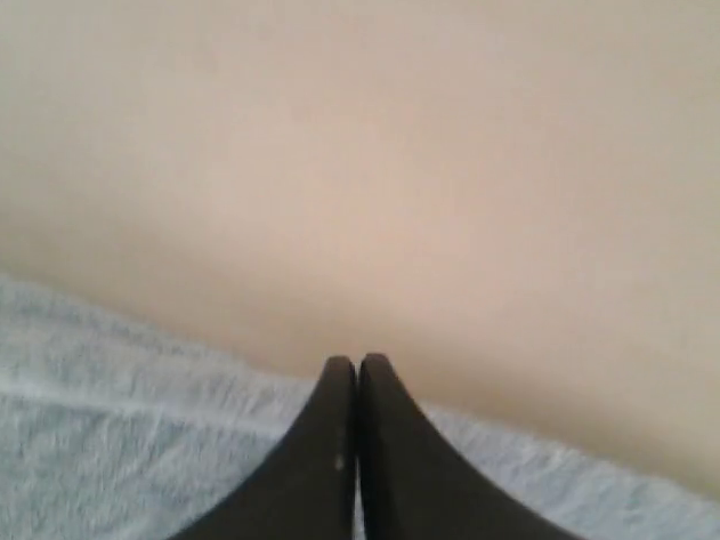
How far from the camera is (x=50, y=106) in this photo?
0.208 meters

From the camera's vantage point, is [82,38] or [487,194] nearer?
[487,194]

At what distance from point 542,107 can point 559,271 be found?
0.049 meters

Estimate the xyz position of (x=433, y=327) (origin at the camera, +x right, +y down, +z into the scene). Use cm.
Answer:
(2.1, 1.6, 16.0)

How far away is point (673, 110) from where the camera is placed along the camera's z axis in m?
0.156

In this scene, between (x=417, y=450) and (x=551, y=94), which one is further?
(x=551, y=94)

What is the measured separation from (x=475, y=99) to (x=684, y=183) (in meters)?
0.062

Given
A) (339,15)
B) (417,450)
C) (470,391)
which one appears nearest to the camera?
(417,450)

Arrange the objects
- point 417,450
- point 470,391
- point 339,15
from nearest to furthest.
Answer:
point 417,450 → point 470,391 → point 339,15

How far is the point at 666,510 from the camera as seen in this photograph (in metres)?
0.139

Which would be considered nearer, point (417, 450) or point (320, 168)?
point (417, 450)

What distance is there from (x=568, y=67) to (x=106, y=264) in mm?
159

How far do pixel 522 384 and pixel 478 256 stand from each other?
37 millimetres

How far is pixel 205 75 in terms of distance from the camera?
0.195m

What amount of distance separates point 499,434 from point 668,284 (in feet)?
0.193

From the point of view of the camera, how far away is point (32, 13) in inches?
8.61

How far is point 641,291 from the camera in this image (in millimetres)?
150

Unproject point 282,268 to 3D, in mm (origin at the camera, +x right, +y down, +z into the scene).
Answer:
(-24, 0, 175)

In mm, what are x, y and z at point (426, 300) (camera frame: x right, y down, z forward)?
(19, 9, 162)

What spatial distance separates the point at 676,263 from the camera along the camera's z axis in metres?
0.149

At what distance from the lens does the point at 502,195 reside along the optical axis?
16.3cm

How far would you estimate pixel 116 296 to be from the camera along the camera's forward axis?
18.6cm

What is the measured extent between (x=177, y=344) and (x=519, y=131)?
0.404 ft
